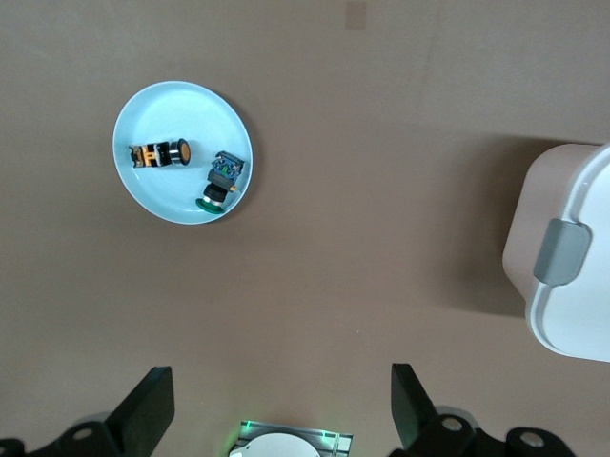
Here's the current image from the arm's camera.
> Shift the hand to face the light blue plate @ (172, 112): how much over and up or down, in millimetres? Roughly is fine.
Left: 168 mm / up: 190 mm.
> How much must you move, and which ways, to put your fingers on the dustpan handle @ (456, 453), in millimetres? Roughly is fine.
Not visible.
